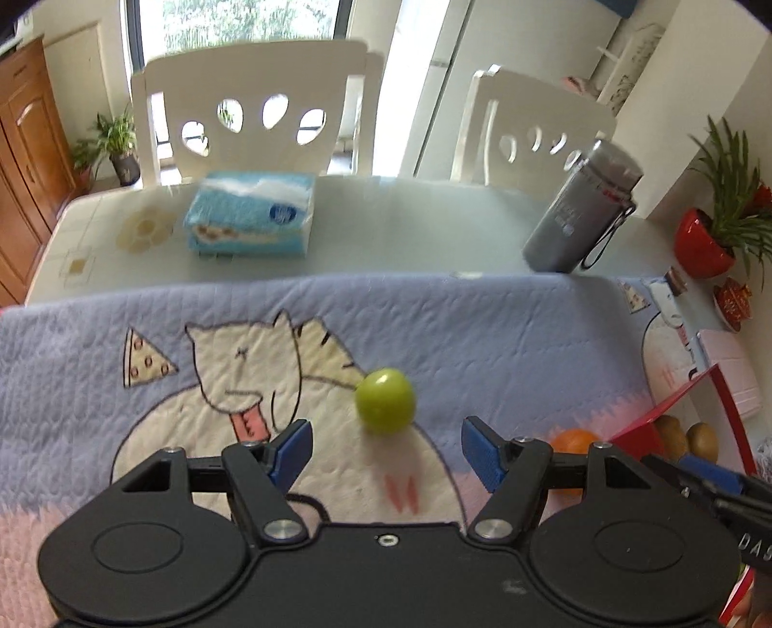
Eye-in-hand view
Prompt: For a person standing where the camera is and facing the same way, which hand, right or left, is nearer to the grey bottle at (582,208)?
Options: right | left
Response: right

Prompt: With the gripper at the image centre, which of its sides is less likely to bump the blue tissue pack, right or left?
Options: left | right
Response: right

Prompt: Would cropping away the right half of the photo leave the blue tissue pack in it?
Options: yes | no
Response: yes

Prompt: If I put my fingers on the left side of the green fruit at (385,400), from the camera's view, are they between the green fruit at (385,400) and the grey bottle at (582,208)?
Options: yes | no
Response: no

